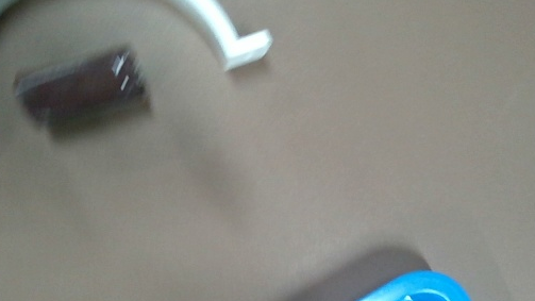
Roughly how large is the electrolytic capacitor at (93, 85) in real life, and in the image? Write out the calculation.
Actual size: about 6.2 cm
Edges: (21, 106), (139, 73)
Apparent size = sqrt((139 - 21)^2 + (106 - 73)^2) = 123 px
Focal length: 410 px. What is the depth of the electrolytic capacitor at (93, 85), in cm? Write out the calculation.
Distance = focal length * actual size / apparent size = 410 * 6.2 / 123 = 20.7 cm
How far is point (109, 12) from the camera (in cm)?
23.8
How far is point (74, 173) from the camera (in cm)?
24.4
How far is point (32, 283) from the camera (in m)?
0.247
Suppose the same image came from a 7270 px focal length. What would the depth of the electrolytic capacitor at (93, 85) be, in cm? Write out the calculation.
Distance = focal length * actual size / apparent size = 7270 * 6.2 / 123 = 366.5 cm
